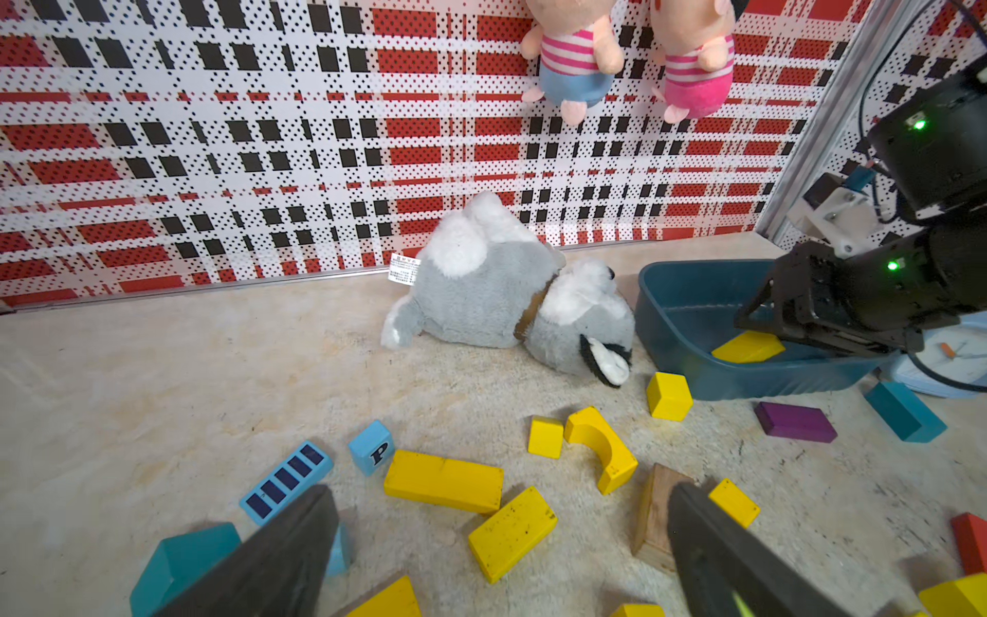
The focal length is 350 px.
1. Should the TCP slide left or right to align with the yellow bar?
left
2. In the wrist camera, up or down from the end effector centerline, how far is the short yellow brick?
6.3 in down
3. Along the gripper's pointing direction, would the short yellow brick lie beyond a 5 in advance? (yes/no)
no
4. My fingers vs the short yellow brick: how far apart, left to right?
0.4 in right
